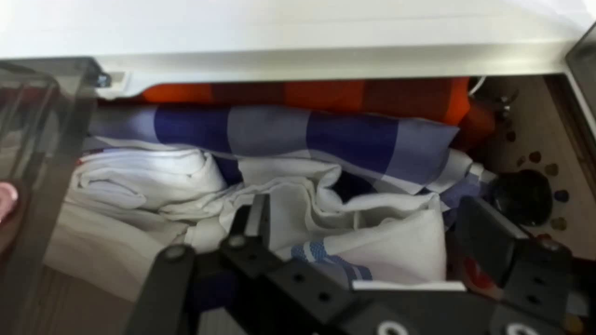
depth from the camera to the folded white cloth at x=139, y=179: 23.6 cm
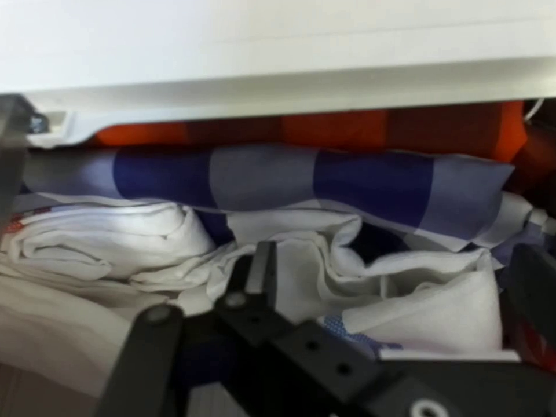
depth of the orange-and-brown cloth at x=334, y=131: 16.2 cm
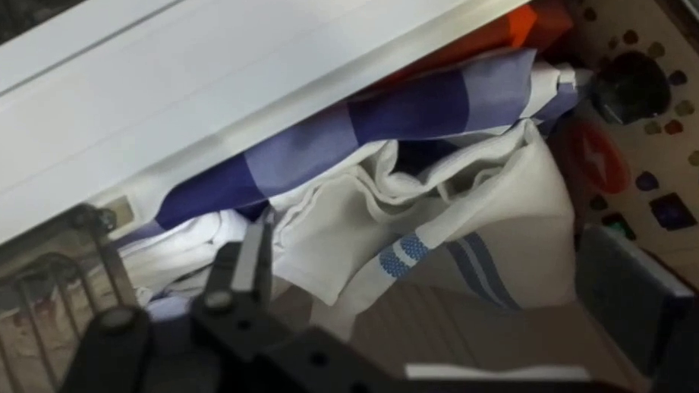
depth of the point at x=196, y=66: 16.5 cm
